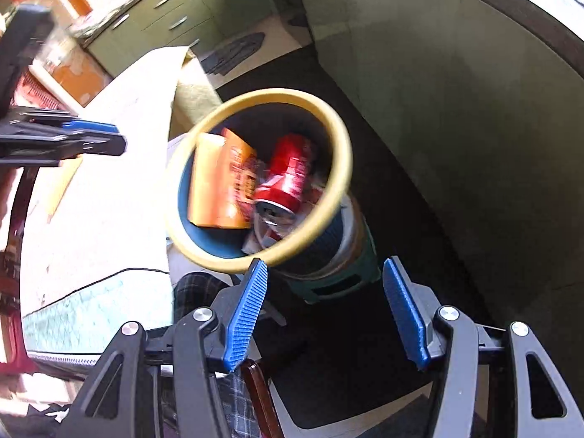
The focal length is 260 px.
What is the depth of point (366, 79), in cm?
74.0
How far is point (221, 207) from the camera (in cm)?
28.9
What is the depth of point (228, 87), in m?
1.389
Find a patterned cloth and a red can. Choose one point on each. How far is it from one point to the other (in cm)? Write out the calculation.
Patterned cloth: pixel (197, 289), depth: about 42.9 cm
Red can: pixel (278, 198), depth: about 29.1 cm
Difference in the image plane: about 25.2 cm
Depth difference = 42.9 - 29.1 = 13.8 cm
Total distance = sqrt(difference in the image plane^2 + depth difference^2) = sqrt(25.2^2 + 13.8^2) = 28.7 cm
